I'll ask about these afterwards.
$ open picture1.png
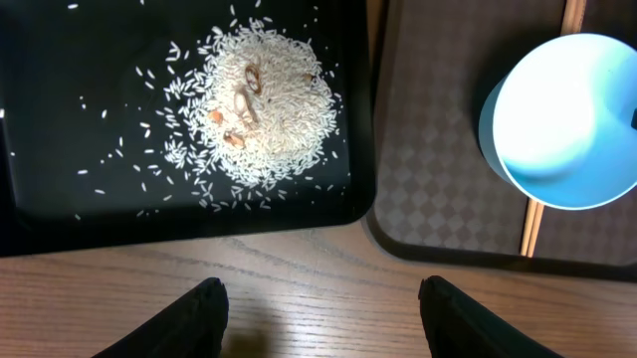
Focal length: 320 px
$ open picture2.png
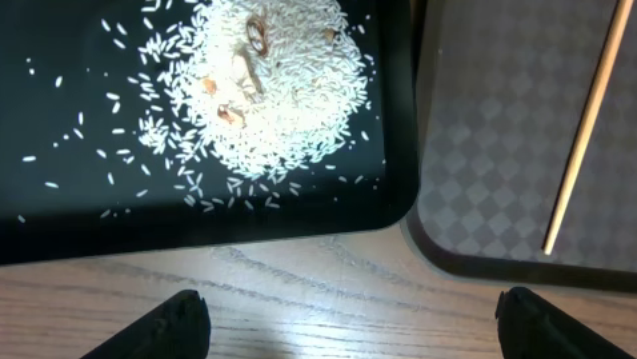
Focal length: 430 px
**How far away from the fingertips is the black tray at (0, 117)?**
Approx. 24.8 cm

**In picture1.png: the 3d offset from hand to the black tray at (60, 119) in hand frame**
Left: 19.2 cm, then up: 0.8 cm, then forward: 16.0 cm

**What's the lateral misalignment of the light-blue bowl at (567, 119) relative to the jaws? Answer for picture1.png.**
Right: 20.7 cm

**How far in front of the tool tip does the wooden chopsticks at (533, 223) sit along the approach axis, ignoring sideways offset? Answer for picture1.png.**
Approx. 16.6 cm

